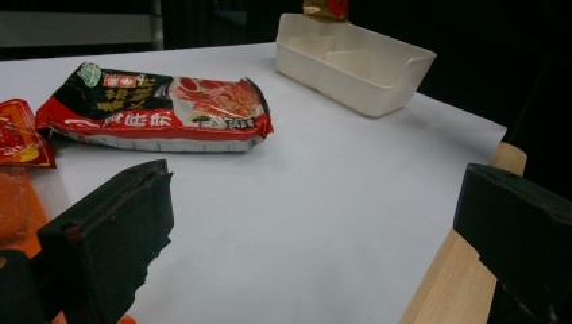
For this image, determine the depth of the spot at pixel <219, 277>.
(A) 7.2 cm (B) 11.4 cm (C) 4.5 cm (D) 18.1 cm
(D)
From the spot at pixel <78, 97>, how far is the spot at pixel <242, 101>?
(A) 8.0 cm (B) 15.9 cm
(B)
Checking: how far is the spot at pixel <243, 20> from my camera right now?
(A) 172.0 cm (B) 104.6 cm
(A)
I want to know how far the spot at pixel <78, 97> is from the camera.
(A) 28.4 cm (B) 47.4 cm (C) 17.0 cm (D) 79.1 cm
(A)
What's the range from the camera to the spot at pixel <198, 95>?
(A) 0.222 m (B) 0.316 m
(B)
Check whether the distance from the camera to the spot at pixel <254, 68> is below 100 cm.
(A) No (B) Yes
(B)
